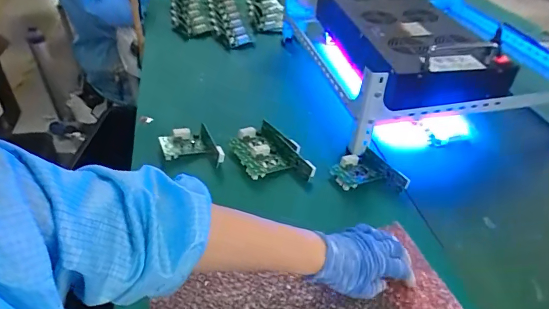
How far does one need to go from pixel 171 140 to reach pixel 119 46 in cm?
70.5

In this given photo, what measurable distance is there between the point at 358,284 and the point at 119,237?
268 millimetres

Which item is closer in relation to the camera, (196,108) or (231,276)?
(231,276)

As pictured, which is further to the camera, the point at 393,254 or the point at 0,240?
the point at 393,254

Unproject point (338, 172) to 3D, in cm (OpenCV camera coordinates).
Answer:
(11.1, 3.1, 66.7)

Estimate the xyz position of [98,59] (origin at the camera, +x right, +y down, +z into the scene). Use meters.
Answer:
(-0.606, -0.326, 1.321)

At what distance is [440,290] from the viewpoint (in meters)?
0.49

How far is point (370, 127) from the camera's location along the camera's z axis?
677mm

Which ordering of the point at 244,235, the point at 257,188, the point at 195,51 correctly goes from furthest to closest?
the point at 195,51
the point at 257,188
the point at 244,235

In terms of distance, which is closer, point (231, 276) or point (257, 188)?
point (231, 276)

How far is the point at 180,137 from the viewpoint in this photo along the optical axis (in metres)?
0.72

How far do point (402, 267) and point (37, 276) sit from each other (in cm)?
39.8

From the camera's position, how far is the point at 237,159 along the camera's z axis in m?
0.70

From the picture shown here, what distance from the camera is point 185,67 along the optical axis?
4.294 feet

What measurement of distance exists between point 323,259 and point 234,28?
35.08 inches

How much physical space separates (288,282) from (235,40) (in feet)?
2.57

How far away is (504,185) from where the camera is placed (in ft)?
2.65

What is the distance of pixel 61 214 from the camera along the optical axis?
0.915 ft

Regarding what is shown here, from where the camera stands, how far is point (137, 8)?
3.362 ft

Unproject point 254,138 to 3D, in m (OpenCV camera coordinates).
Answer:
(-0.037, -0.030, 0.724)

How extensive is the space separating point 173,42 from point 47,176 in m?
1.14

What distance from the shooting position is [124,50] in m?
1.26

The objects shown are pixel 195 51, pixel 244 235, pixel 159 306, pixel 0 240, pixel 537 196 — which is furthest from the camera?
pixel 195 51
